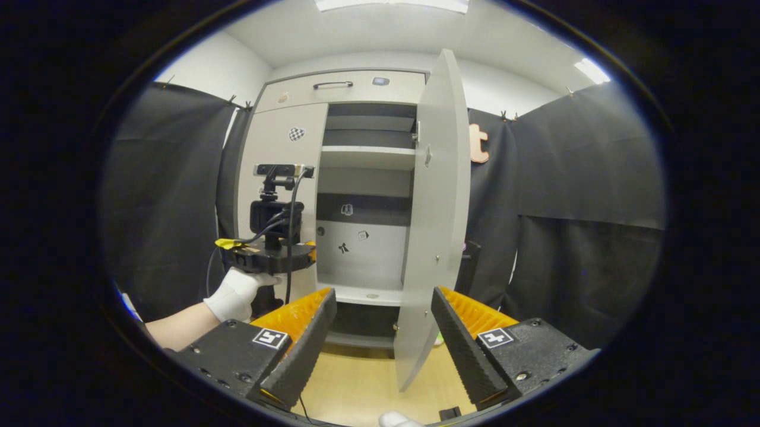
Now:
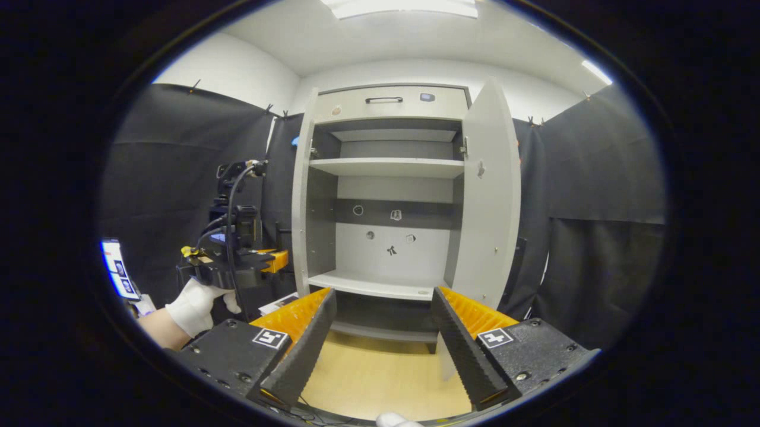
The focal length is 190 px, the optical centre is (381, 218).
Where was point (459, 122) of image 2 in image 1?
[414, 107]
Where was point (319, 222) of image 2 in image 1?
hidden
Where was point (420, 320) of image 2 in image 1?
[377, 325]
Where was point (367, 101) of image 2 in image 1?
[315, 86]
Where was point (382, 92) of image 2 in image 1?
[333, 77]
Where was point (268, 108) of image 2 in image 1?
[231, 99]
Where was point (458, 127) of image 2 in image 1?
[413, 113]
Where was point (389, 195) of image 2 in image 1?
[340, 188]
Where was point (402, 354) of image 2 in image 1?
[359, 359]
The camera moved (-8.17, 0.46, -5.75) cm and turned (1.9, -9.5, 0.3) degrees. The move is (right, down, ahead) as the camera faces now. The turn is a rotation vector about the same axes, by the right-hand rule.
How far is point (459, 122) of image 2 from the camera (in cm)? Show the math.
In image 1: (414, 107)
Lens distortion: too large to triangulate
Estimated depth ≈ 48.3 cm
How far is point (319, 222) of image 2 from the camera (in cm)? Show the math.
In image 1: hidden, so can't triangulate
Estimated depth ≈ 74.8 cm
